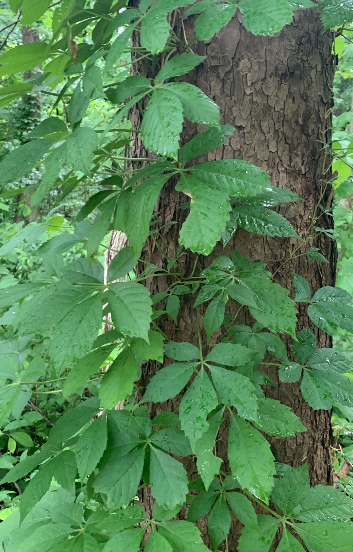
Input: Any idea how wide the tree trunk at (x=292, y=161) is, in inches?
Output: Approx. 10.1 inches.
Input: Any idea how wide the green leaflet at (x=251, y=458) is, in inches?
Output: Approx. 1.9 inches.
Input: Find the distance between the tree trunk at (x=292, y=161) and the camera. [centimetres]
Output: Approx. 69.5 centimetres.
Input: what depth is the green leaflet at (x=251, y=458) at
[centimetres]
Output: Approx. 51.7 centimetres.
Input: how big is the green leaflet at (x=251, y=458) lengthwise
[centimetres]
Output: Approx. 11.3 centimetres.
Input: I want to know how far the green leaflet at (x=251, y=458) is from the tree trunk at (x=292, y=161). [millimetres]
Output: Approx. 445 millimetres.
